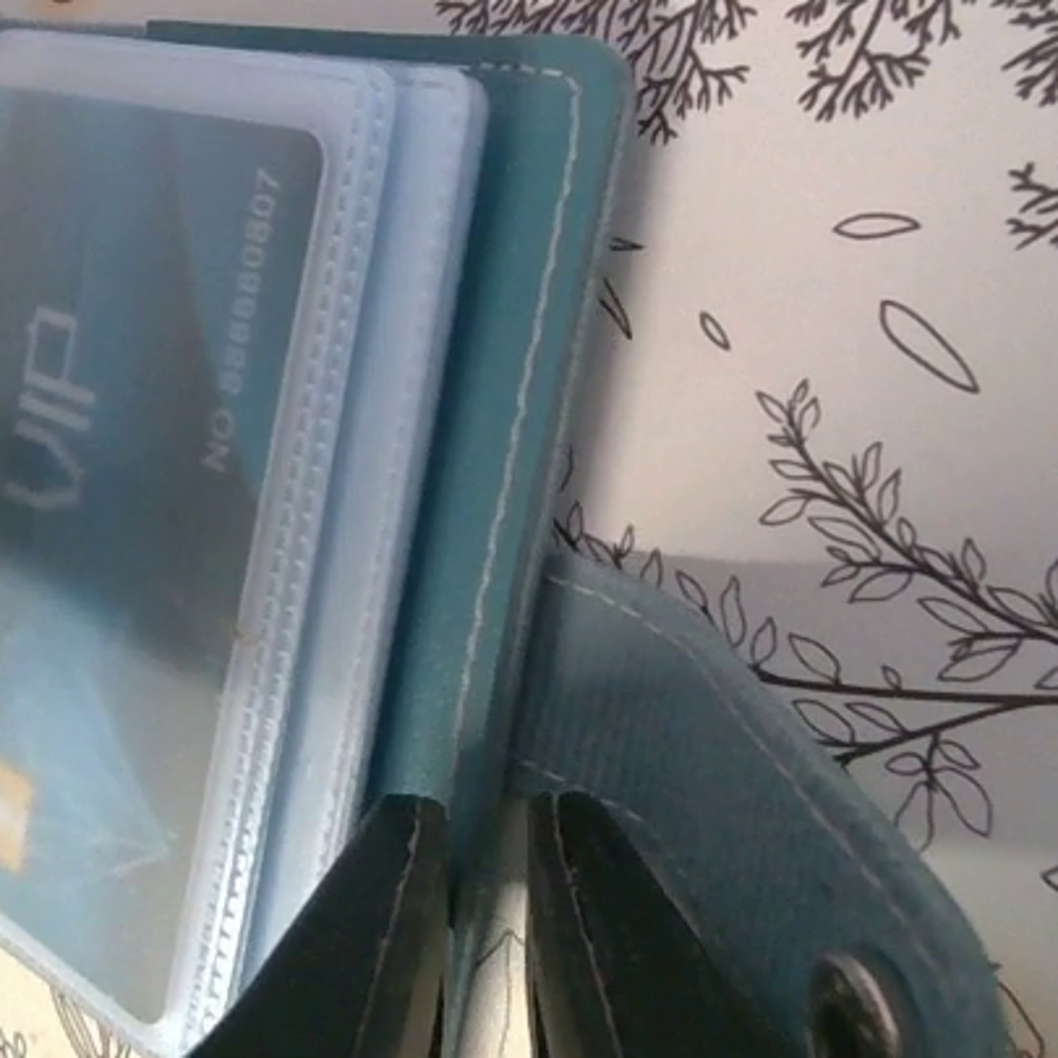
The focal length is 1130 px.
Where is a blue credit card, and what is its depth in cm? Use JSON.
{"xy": [71, 625], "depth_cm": 11.2}
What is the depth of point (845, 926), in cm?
8.0
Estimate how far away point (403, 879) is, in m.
0.076
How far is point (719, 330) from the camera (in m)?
0.089
